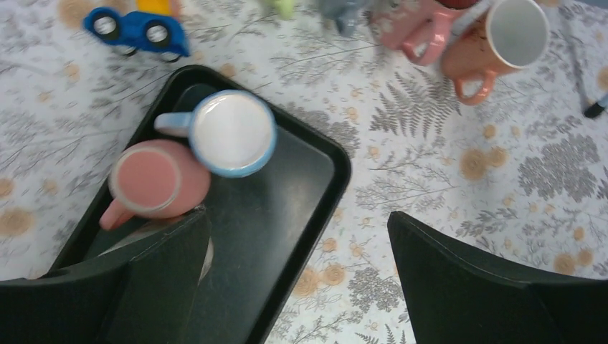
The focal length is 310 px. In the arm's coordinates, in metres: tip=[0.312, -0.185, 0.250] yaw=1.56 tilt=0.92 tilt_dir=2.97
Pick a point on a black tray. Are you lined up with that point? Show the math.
Black tray: pixel (271, 208)
Going straight down, the gripper lands at: (263, 196)
Error right in the picture: about 0.009 m
Error up in the picture: about -0.014 m
Picture right, in the arm's axes = (cos(yaw), sin(yaw)) = (cos(1.56), sin(1.56)) = (0.011, 1.000)
Picture up, in the arm's axes = (-sin(yaw), cos(yaw)) = (-1.000, 0.011)
Move = error right * picture right + error up * picture up = 0.009 * (0.011, 1.000) + (-0.014) * (-1.000, 0.011) = (0.014, 0.009) m
New position = tip + move = (0.312, -0.185) + (0.014, 0.009) = (0.326, -0.176) m
Distance to move = sqrt(0.014^2 + 0.009^2) = 0.017 m
Lined up (within 0.02 m)? 0.017 < 0.02, so yes
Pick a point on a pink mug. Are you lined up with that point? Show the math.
Pink mug: pixel (159, 179)
Going straight down, the gripper lands at: (263, 196)
Error right in the picture: about -0.097 m
Error up in the picture: about 0.019 m
Picture right, in the arm's axes = (cos(yaw), sin(yaw)) = (cos(1.56), sin(1.56)) = (0.011, 1.000)
Picture up, in the arm's axes = (-sin(yaw), cos(yaw)) = (-1.000, 0.011)
Move = error right * picture right + error up * picture up = -0.097 * (0.011, 1.000) + 0.019 * (-1.000, 0.011) = (-0.020, -0.097) m
New position = tip + move = (0.312, -0.185) + (-0.020, -0.097) = (0.292, -0.282) m
Distance to move = sqrt((-0.020)^2 + (-0.097)^2) = 0.099 m
Lined up (within 0.02 m)? 0.099 >= 0.02, so no
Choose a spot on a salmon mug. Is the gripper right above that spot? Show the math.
Salmon mug: pixel (495, 59)
Going straight down, the gripper lands at: (263, 196)
Error right in the picture: about 0.242 m
Error up in the picture: about 0.153 m
Picture right, in the arm's axes = (cos(yaw), sin(yaw)) = (cos(1.56), sin(1.56)) = (0.011, 1.000)
Picture up, in the arm's axes = (-sin(yaw), cos(yaw)) = (-1.000, 0.011)
Move = error right * picture right + error up * picture up = 0.242 * (0.011, 1.000) + 0.153 * (-1.000, 0.011) = (-0.150, 0.244) m
New position = tip + move = (0.312, -0.185) + (-0.150, 0.244) = (0.162, 0.059) m
Distance to move = sqrt((-0.150)^2 + 0.244^2) = 0.286 m
Lined up (within 0.02 m)? 0.286 >= 0.02, so no
